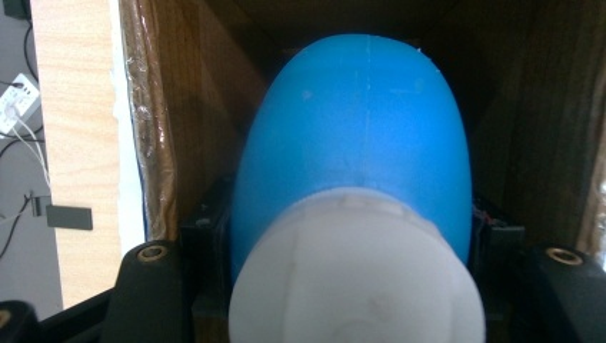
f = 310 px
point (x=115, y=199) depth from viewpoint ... 0.27 metres
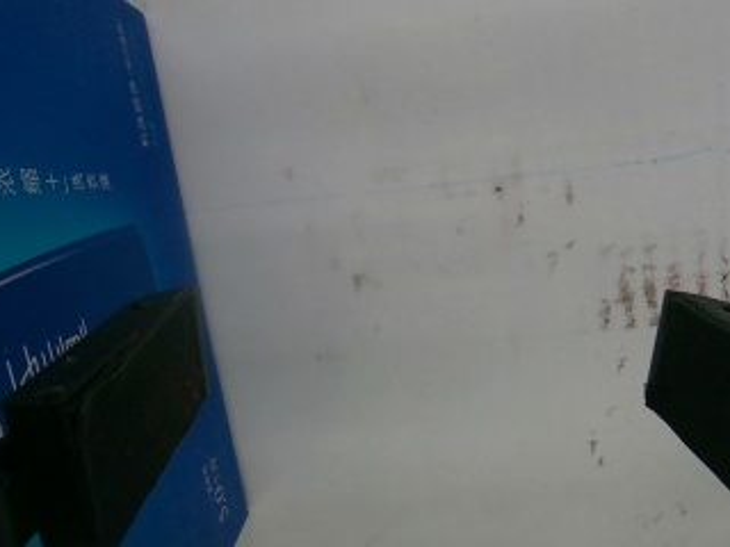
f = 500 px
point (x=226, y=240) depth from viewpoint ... 0.23 metres
